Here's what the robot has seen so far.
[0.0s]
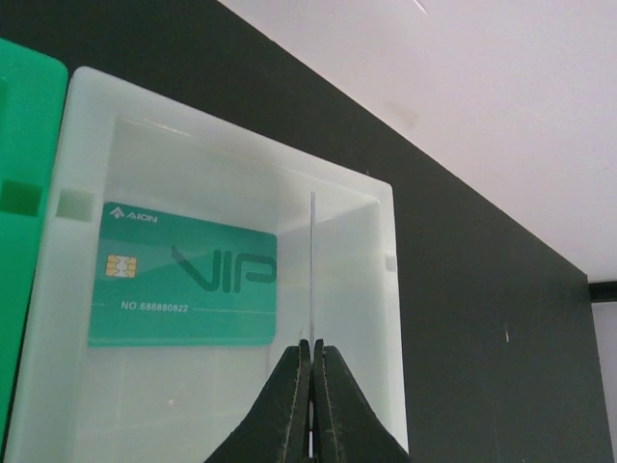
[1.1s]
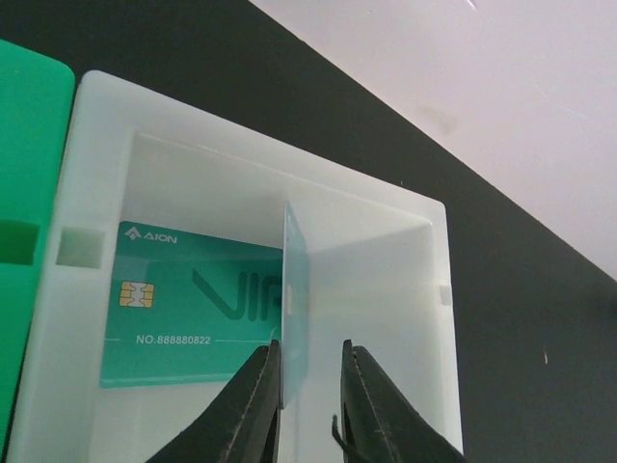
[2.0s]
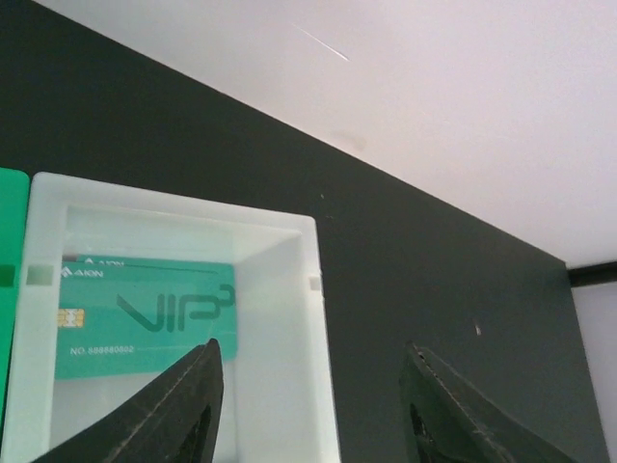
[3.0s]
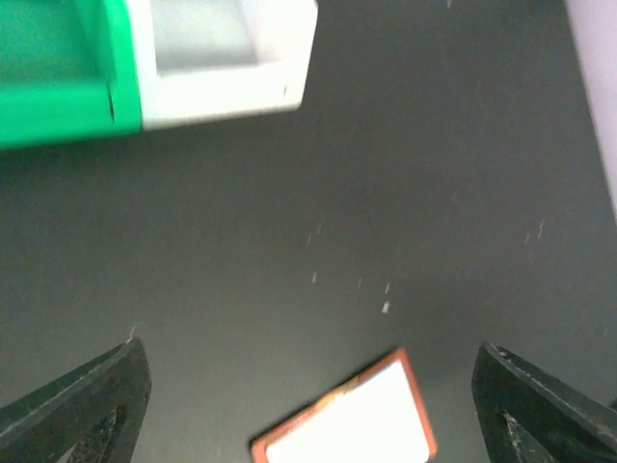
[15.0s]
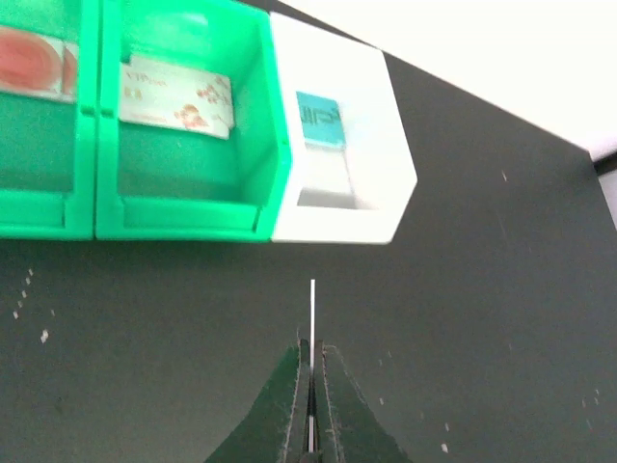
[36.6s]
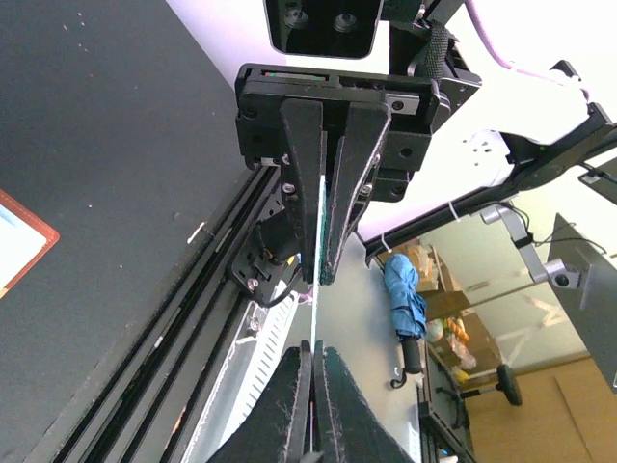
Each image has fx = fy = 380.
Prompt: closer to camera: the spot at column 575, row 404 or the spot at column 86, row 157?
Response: the spot at column 86, row 157

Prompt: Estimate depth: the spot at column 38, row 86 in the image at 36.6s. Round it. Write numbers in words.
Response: thirty-four centimetres

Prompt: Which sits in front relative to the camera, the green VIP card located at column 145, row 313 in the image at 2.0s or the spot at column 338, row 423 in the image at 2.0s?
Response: the green VIP card located at column 145, row 313 in the image at 2.0s

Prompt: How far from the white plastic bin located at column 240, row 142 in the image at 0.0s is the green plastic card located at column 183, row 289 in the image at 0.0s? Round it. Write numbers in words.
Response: eight centimetres

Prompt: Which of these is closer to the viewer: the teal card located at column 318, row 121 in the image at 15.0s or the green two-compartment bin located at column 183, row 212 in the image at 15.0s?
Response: the green two-compartment bin

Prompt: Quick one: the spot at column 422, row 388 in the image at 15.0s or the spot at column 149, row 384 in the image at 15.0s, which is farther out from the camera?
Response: the spot at column 422, row 388 in the image at 15.0s

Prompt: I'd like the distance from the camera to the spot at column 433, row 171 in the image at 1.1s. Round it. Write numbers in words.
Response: twenty-nine centimetres

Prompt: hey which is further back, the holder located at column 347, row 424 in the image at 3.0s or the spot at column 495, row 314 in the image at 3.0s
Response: the spot at column 495, row 314 in the image at 3.0s

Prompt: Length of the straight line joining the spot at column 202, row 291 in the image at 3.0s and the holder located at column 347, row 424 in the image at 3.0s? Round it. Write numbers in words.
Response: sixteen centimetres

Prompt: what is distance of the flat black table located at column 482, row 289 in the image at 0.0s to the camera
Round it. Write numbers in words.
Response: thirty-six centimetres

